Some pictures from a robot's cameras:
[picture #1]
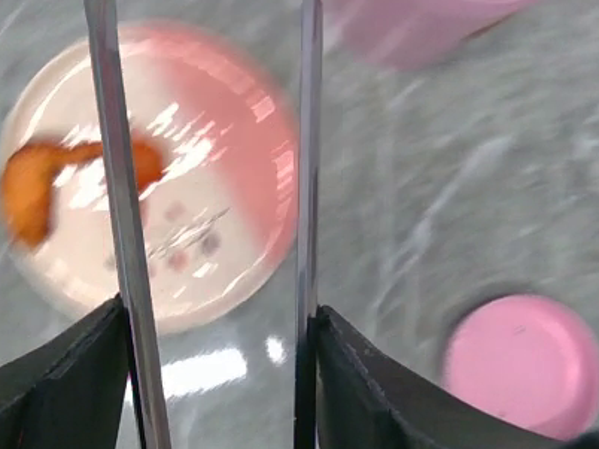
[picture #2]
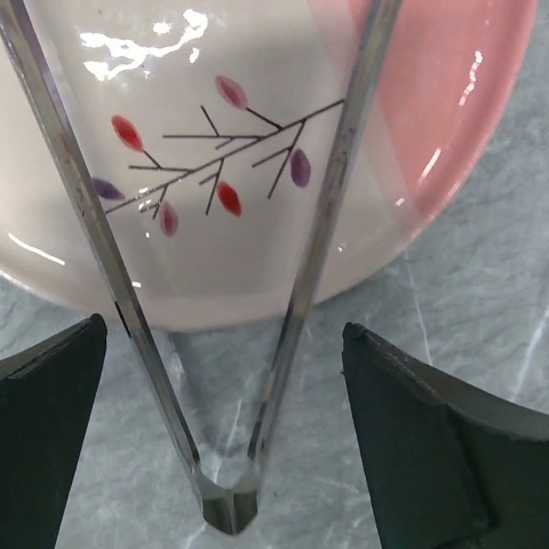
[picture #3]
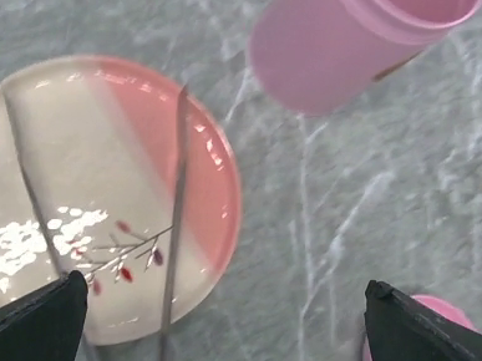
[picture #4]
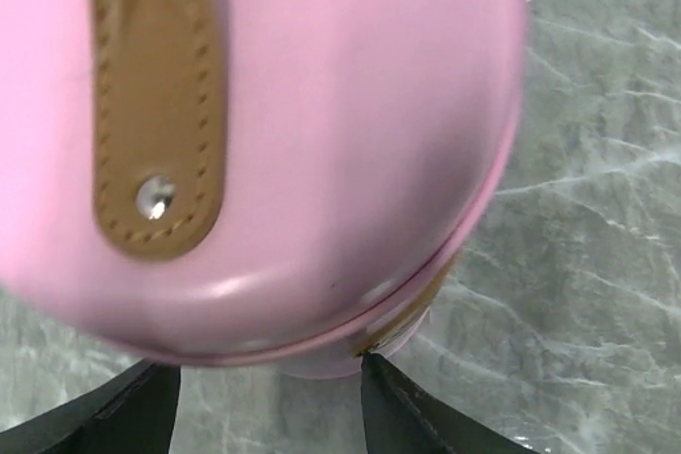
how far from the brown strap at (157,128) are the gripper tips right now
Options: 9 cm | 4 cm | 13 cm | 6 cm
9 cm

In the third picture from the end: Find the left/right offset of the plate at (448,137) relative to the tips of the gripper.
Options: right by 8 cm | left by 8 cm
right by 8 cm

